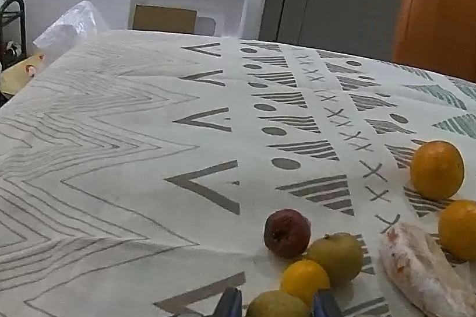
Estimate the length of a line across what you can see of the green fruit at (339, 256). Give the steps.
Physical size ≈ 2.5 cm
Edges: (322, 237), (356, 275)
Apparent size = √((356 − 322)² + (275 − 237)²) = 51 px
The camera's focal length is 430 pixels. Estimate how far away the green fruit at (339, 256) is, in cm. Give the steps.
Distance from the camera = focal length × physical size / apparent size = 430 × 2.5 / 51 = 21.1 cm
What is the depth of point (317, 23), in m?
1.613
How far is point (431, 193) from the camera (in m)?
0.282
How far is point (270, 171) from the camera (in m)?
0.267
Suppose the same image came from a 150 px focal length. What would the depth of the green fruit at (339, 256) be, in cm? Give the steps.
Distance from the camera = focal length × physical size / apparent size = 150 × 2.5 / 51 = 7.4 cm
